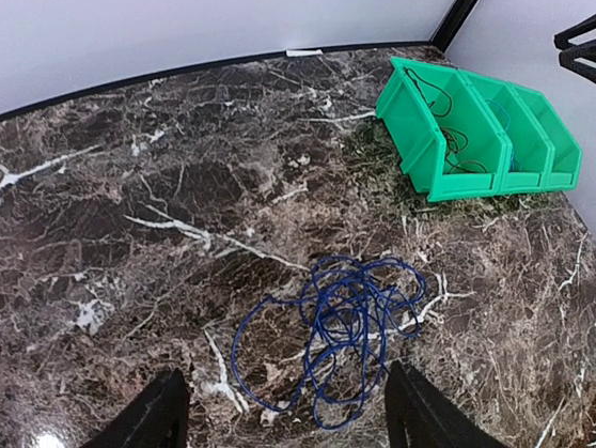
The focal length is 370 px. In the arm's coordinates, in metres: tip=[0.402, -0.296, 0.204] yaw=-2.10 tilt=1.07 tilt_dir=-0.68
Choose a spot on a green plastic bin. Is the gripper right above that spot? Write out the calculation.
Green plastic bin: pixel (482, 178)
Going straight down, the gripper lands at: (219, 409)
Gap right in the image ≈ 0.285 m
Gap up in the image ≈ 0.234 m
Image right, in the arm's axes = (cos(yaw), sin(yaw)) = (cos(-2.10), sin(-2.10)) = (-0.505, -0.863)
Image up, in the arm's axes = (-sin(yaw), cos(yaw)) = (0.863, -0.505)
Move = gap right * image right + gap up * image up = 0.285 * (-0.505, -0.863) + 0.234 * (0.863, -0.505) = (0.058, -0.364) m
Goal = tip + move = (0.402, -0.296) + (0.058, -0.364) = (0.460, -0.660) m
Distance to move = sqrt(0.058^2 + (-0.364)^2) = 0.369 m
Lined up (within 0.02 m)? 0.369 >= 0.02, so no
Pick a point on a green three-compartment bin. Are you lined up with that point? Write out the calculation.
Green three-compartment bin: pixel (474, 135)
Going straight down, the gripper lands at: (219, 409)
Gap right in the image ≈ 0.294 m
Gap up in the image ≈ 0.301 m
Image right, in the arm's axes = (cos(yaw), sin(yaw)) = (cos(-2.10), sin(-2.10)) = (-0.505, -0.863)
Image up, in the arm's axes = (-sin(yaw), cos(yaw)) = (0.863, -0.505)
Move = gap right * image right + gap up * image up = 0.294 * (-0.505, -0.863) + 0.301 * (0.863, -0.505) = (0.111, -0.406) m
Goal = tip + move = (0.402, -0.296) + (0.111, -0.406) = (0.513, -0.702) m
Distance to move = sqrt(0.111^2 + (-0.406)^2) = 0.421 m
Lined up (within 0.02 m)? 0.421 >= 0.02, so no
